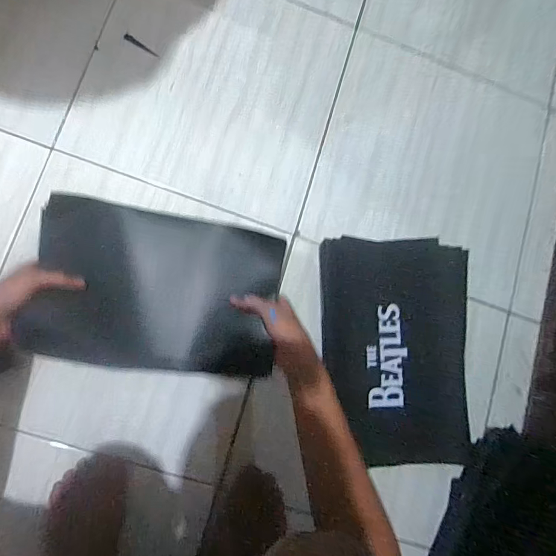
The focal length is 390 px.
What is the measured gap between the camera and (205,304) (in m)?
0.561

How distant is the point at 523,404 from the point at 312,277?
1.326 ft

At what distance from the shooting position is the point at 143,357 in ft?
1.810

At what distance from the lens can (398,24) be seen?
2.374ft

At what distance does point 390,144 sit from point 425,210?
129mm

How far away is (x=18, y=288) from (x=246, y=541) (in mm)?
463

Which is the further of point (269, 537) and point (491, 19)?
point (491, 19)

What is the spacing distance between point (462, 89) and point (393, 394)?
1.826 ft

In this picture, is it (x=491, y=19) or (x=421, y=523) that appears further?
(x=491, y=19)

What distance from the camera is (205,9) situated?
619 mm

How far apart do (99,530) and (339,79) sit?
0.790 metres

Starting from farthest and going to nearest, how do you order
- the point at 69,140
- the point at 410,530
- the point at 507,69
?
1. the point at 507,69
2. the point at 410,530
3. the point at 69,140

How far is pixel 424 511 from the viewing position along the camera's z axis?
2.201ft

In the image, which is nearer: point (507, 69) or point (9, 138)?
point (9, 138)

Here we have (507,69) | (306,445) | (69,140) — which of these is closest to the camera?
(306,445)

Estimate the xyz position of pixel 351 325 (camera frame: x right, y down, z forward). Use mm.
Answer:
(112, 73, 644)

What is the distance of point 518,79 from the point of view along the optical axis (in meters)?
0.775

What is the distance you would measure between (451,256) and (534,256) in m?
0.200

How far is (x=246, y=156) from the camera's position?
628mm

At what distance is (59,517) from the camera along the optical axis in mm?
498

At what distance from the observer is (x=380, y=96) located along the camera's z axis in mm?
699

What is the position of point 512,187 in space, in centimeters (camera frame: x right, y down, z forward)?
(41.1, -16.4, 75.9)

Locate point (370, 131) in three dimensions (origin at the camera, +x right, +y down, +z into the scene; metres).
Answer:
(0.155, -0.255, 0.690)
